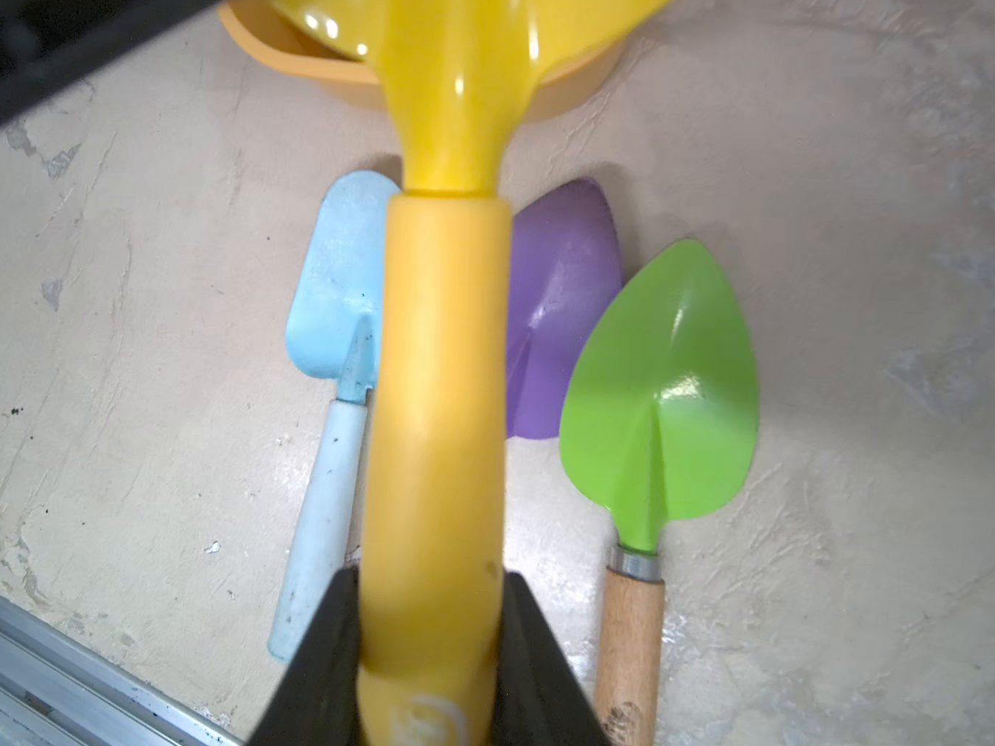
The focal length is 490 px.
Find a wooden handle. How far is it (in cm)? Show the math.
Pixel: (632, 617)
Opposite edges: (597, 665), (659, 670)
Size in pixels = sqrt((659 - 597)^2 + (670 - 665)^2) = 62 px
Real size: about 2.2 cm
Depth = focal length * real size / size in pixels = 490 * 2.2 / 62 = 17.4 cm
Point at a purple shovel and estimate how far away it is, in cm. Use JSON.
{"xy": [568, 278], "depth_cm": 20.5}
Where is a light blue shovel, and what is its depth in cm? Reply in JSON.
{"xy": [335, 311], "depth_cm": 23.6}
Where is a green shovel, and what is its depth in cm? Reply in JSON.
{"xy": [661, 414], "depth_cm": 20.0}
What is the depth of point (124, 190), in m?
0.280
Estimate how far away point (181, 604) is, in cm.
26.8
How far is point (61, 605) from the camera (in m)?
0.291
